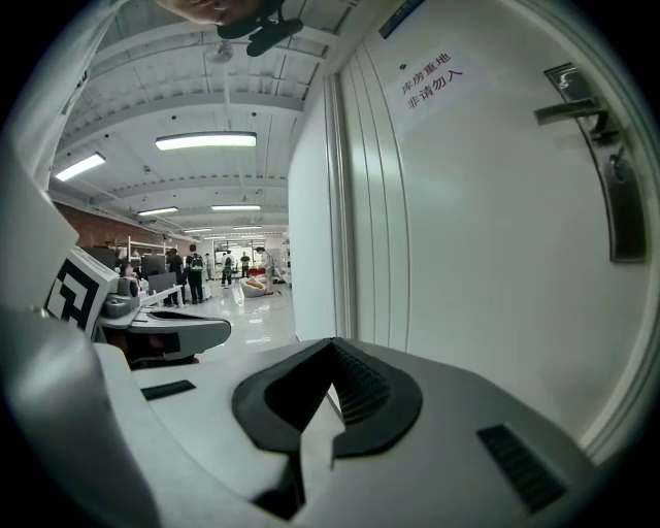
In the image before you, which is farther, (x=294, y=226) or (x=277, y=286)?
(x=277, y=286)

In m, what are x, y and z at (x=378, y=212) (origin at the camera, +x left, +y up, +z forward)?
(-0.156, 0.169, 0.496)

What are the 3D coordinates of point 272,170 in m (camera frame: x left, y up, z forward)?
(1.116, 1.739, 2.565)

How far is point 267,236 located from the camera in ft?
12.825

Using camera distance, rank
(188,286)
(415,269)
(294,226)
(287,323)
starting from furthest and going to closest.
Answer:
(188,286), (287,323), (294,226), (415,269)

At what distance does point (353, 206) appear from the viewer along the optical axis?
630 millimetres

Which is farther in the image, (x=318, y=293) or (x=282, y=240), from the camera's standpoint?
(x=282, y=240)

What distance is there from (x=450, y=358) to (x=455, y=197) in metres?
0.361

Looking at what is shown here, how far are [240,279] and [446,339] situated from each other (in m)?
4.410

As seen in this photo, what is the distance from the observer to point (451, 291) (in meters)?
0.290

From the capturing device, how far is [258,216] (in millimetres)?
3678

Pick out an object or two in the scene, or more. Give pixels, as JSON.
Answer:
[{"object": "small fitting", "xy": [618, 165]}]

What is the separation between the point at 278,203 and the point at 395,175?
3829 millimetres

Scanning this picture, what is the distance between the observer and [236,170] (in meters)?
2.465

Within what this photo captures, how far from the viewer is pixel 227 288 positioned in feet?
13.642

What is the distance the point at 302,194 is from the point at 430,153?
1107mm

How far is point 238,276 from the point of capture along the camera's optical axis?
4087mm

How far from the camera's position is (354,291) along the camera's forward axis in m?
0.651
